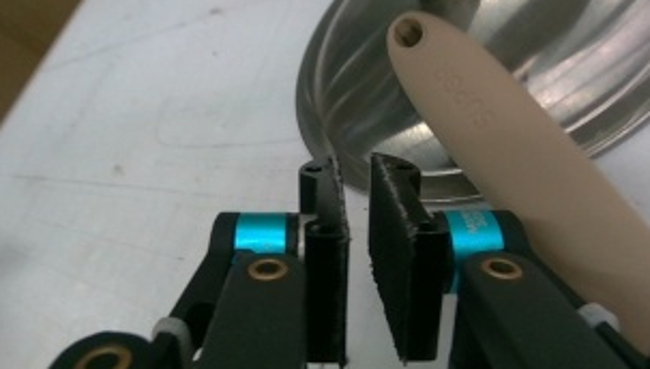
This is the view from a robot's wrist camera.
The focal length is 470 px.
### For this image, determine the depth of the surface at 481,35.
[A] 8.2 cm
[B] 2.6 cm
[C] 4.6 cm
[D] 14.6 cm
D

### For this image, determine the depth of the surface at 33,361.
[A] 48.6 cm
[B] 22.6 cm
B

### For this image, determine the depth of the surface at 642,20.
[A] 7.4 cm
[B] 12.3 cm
B

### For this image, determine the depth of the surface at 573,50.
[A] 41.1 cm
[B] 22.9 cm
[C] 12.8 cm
C

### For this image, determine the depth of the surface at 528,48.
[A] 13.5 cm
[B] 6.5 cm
A

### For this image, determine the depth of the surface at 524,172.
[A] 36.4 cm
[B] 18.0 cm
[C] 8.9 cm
C

